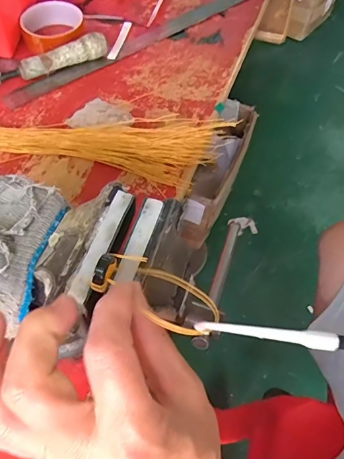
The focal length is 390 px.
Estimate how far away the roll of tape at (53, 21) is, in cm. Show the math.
Opposite edges: (23, 37), (82, 11)
Actual size ~ 8.8 cm
Apparent size = sqrt((82 - 23)**2 + (37 - 11)**2) = 64 px
Distance from the camera = focal length * actual size / apparent size = 390 * 8.8 / 64 = 53.6 cm
